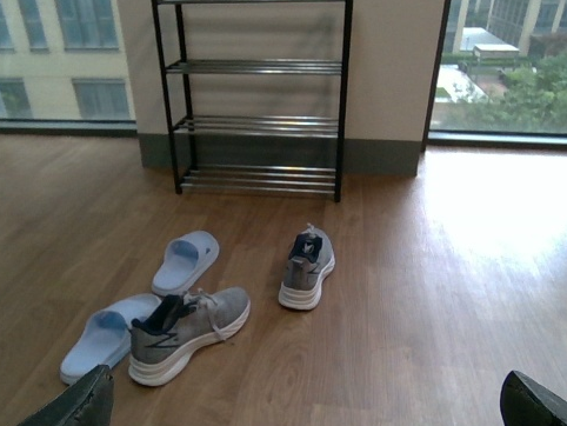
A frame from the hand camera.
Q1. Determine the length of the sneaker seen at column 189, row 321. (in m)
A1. 0.26 m

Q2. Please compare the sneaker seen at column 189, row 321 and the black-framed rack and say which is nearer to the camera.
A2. The sneaker

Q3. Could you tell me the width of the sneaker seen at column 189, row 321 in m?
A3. 0.10 m

